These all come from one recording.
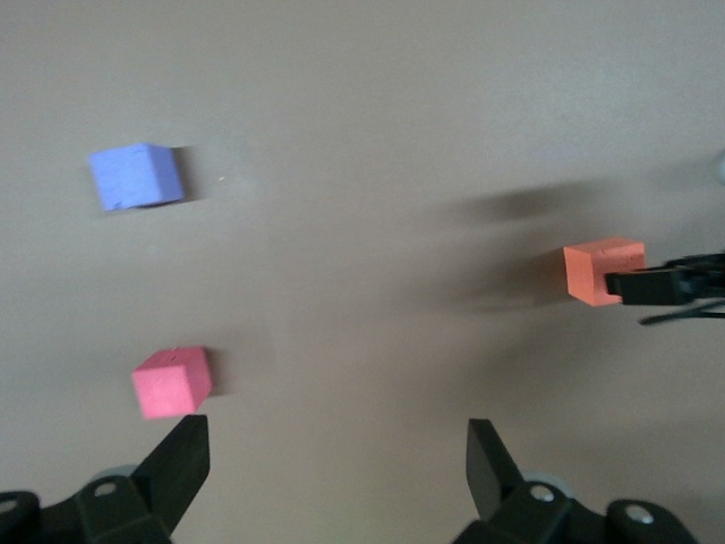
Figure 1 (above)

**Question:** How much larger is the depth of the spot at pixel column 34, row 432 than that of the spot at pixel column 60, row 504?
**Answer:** 46.3 cm

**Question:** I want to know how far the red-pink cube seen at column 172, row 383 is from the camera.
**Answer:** 49.3 cm

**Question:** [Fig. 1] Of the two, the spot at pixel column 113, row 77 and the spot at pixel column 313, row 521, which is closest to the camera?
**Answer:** the spot at pixel column 113, row 77

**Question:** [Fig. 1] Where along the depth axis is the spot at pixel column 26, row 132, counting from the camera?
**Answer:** 48.9 cm

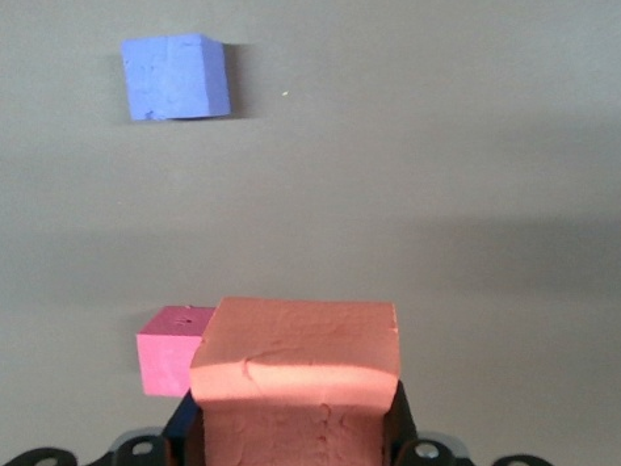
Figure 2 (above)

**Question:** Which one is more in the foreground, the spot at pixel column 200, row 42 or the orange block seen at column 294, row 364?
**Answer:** the orange block seen at column 294, row 364

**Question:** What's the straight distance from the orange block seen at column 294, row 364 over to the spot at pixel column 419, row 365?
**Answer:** 36.2 cm

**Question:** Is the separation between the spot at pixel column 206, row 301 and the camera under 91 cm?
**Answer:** yes

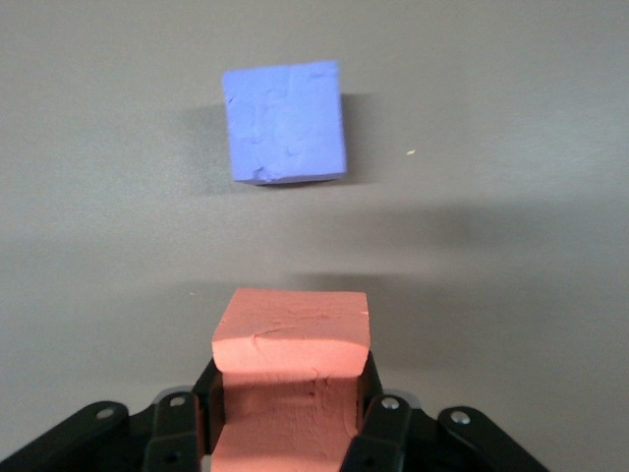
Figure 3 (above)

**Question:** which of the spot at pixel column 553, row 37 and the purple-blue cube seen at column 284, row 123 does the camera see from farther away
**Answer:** the spot at pixel column 553, row 37

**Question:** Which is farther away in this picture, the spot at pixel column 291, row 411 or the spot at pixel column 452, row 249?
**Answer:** the spot at pixel column 452, row 249

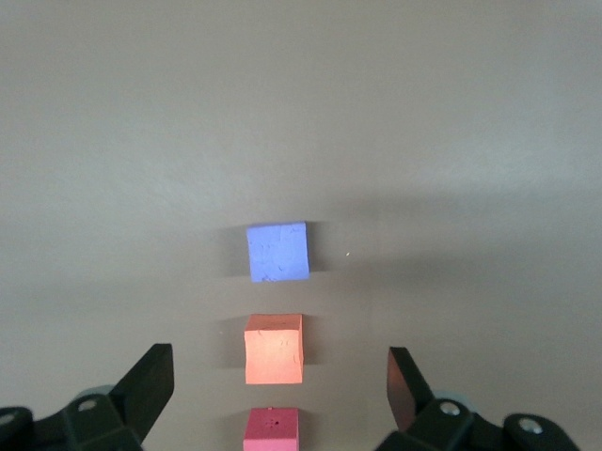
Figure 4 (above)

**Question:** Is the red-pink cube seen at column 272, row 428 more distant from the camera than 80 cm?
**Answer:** no

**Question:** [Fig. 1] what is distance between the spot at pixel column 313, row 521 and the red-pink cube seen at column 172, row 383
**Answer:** 28.3 cm

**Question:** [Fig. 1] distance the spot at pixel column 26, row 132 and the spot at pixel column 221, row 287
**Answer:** 27.4 cm

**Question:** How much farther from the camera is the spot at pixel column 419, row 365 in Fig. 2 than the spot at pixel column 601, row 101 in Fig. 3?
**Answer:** 22.4 cm

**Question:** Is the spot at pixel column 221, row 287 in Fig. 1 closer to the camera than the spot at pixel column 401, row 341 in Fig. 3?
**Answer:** no

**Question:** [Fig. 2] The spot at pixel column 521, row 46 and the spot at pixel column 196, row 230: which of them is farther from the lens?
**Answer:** the spot at pixel column 196, row 230

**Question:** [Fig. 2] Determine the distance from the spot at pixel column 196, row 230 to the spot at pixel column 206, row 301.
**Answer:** 7.0 cm

